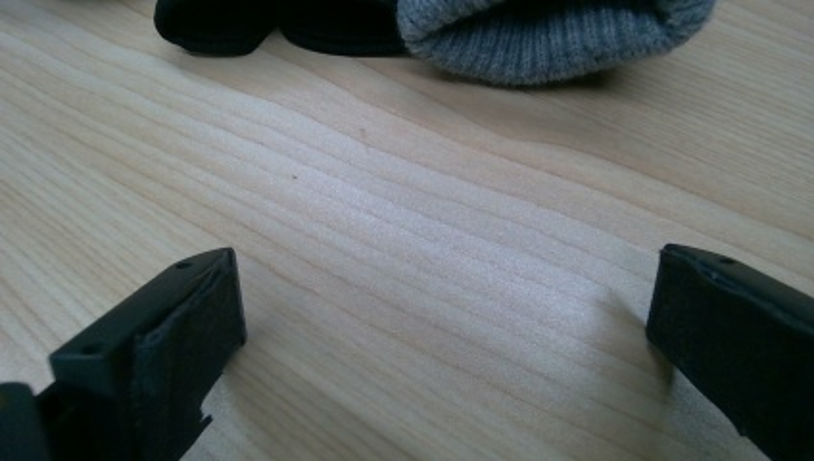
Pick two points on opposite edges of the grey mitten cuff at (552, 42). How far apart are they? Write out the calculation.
True span ~ 7.2 cm
Endpoints: (406, 42), (682, 42)
Apparent span = 682 - 406 = 276 px
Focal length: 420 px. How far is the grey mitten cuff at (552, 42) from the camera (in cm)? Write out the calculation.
Depth = focal length * true span / apparent span = 420 * 7.2 / 276 = 11.0 cm
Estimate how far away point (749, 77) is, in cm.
13.4
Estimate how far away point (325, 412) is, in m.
0.09
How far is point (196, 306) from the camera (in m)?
0.07
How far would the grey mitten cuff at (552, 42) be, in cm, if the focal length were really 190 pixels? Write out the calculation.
Depth = focal length * true span / apparent span = 190 * 7.2 / 276 = 5.0 cm
